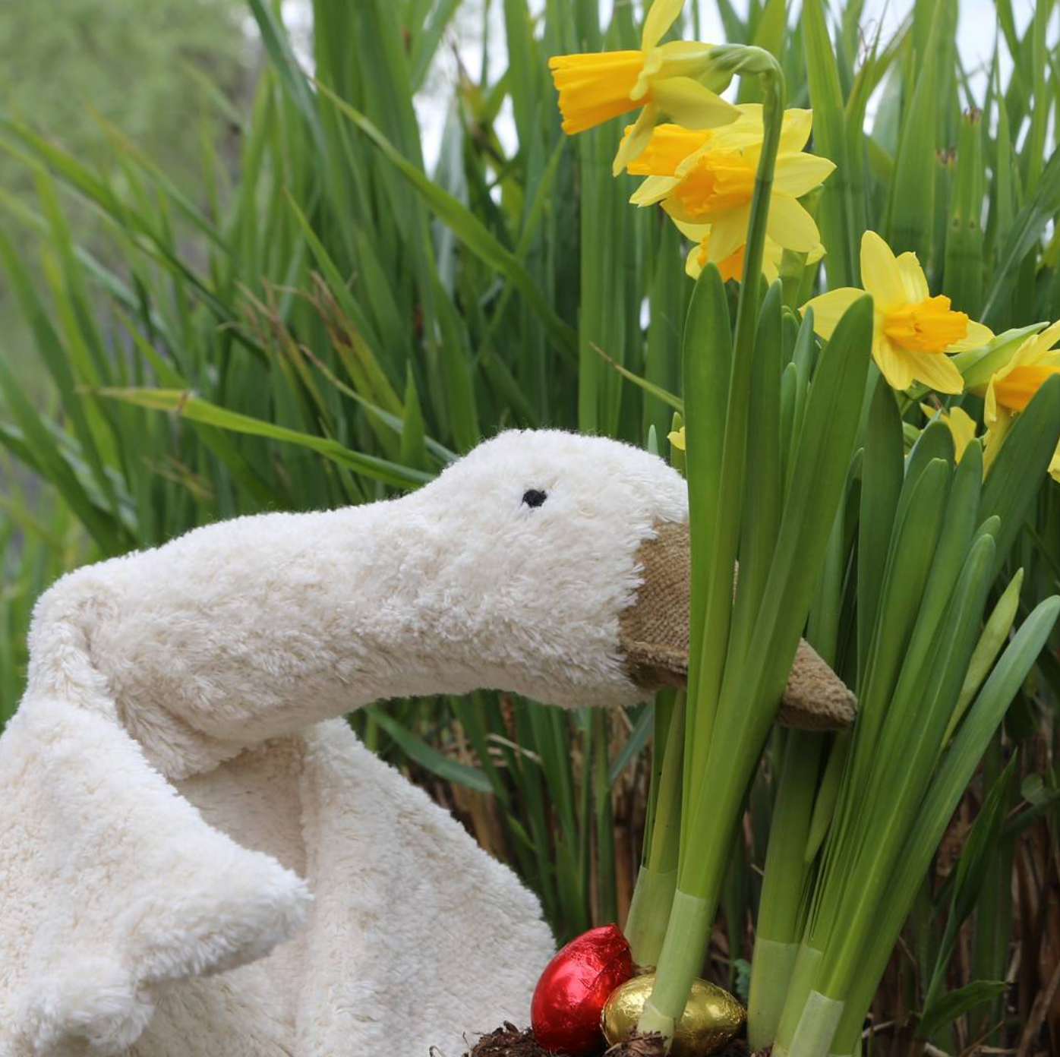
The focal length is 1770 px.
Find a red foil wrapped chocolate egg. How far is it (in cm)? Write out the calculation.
Pixel: (578, 992)
Opposite edges: (549, 1049), (613, 925)
Apparent span = sqrt((613 - 549)**2 + (1049 - 925)**2) = 140 px
Real span ~ 3.7 cm
Distance from the camera = focal length * real span / apparent span = 1770 * 3.7 / 140 = 46.8 cm
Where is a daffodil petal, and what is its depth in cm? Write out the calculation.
Pixel: (692, 103)
Opposite edges: (652, 88), (735, 119)
Apparent span = sqrt((735 - 652)**2 + (119 - 88)**2) = 89 px
Real span ~ 2.1 cm
Distance from the camera = focal length * real span / apparent span = 1770 * 2.1 / 89 = 41.8 cm
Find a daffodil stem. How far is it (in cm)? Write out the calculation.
Pixel: (714, 639)
Opposite edges: (669, 1033), (765, 53)
Apparent span = sqrt((765 - 669)**2 + (1033 - 53)**2) = 985 px
Real span ~ 24.6 cm
Distance from the camera = focal length * real span / apparent span = 1770 * 24.6 / 985 = 44.2 cm
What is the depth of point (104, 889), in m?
0.451
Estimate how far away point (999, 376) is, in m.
0.453
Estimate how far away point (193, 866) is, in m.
0.436
